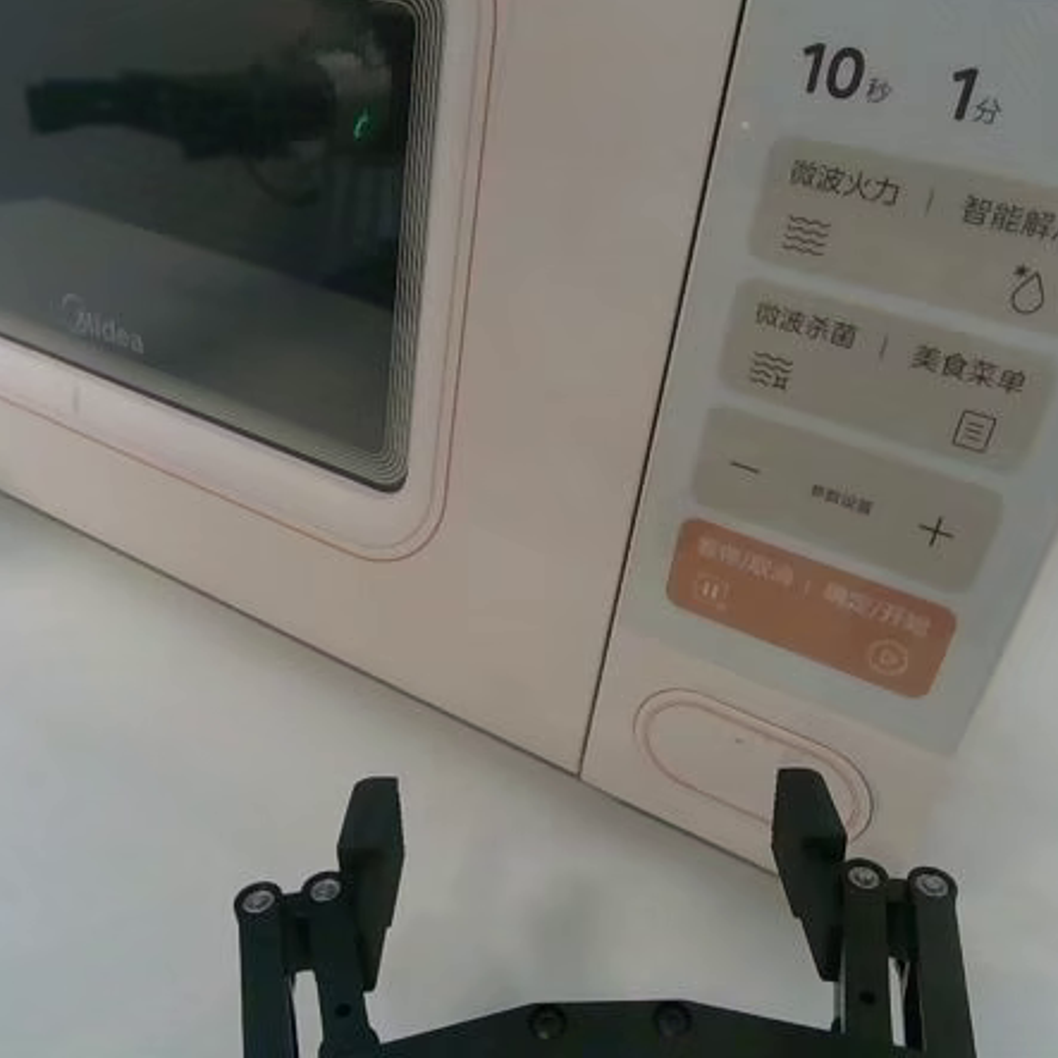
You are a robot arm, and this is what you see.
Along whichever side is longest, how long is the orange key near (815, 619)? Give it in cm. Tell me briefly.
The length of the orange key near (815, 619) is about 5.8 cm.
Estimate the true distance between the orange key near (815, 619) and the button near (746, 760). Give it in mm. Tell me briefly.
The estimated distance from the button near (746, 760) to the orange key near (815, 619) is 44 mm.
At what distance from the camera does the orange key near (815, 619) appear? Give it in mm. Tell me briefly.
The camera sees the orange key near (815, 619) at a depth of 197 mm.
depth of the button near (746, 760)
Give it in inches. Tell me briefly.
The camera is separated from the button near (746, 760) by 8.6 in.
